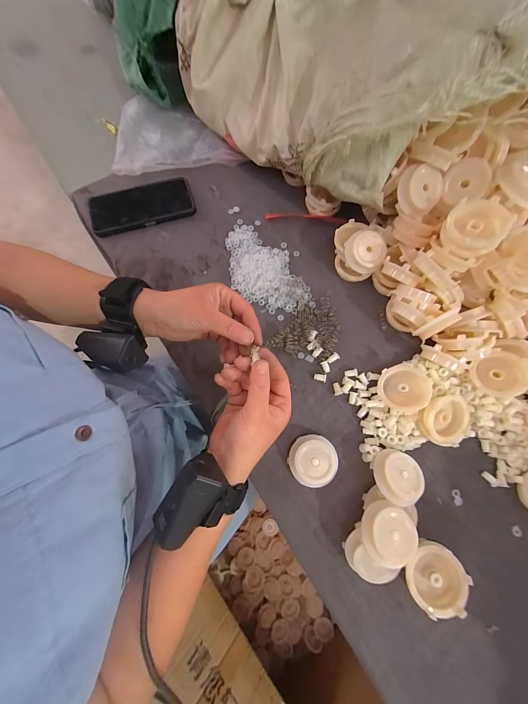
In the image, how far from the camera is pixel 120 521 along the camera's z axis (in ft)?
0.63

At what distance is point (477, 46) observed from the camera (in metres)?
0.26

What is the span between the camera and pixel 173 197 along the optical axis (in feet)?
1.40

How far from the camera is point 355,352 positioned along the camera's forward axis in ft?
1.19

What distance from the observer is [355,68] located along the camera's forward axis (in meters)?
0.31

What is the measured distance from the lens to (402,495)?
27.4 cm

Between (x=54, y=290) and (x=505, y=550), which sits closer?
(x=54, y=290)

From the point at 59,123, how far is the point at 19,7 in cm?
38.9

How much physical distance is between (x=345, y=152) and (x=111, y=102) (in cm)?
50.9

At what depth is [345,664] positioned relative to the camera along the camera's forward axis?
73.3 centimetres

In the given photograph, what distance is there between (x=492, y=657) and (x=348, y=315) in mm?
408

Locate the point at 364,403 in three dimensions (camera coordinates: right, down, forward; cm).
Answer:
(13.0, 6.7, 32.9)

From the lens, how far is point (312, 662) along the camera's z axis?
0.76m

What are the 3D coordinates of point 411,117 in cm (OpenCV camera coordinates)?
(14.6, -23.3, 25.1)

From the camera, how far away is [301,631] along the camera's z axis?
2.538ft

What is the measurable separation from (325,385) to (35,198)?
1723mm

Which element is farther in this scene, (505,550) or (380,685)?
(505,550)

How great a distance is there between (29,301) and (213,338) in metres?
0.19

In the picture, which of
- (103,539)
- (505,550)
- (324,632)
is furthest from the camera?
(324,632)

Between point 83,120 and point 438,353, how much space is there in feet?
2.50

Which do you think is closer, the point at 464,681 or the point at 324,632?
the point at 464,681

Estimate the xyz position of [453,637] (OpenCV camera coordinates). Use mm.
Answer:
(203, 305, 271)

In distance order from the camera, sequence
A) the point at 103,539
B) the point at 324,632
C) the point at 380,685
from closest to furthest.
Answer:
the point at 103,539
the point at 380,685
the point at 324,632
